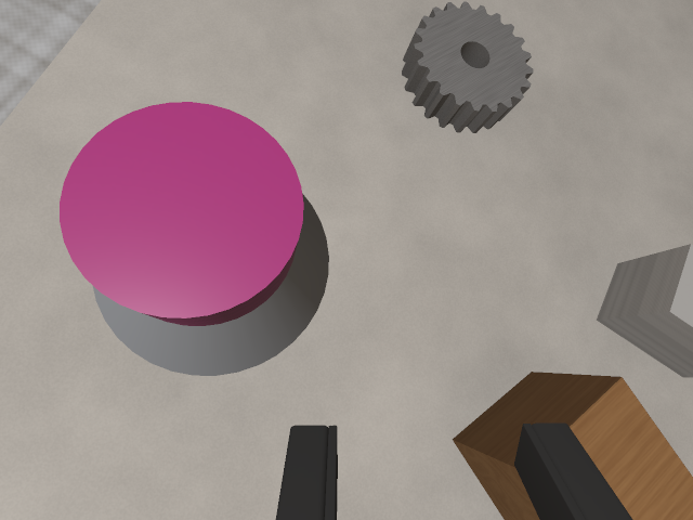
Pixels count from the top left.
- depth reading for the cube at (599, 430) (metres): 0.113
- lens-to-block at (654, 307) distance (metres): 0.147
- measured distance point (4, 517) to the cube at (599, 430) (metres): 0.177
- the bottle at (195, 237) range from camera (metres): 0.050
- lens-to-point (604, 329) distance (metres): 0.171
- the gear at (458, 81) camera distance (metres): 0.167
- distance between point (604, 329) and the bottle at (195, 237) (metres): 0.182
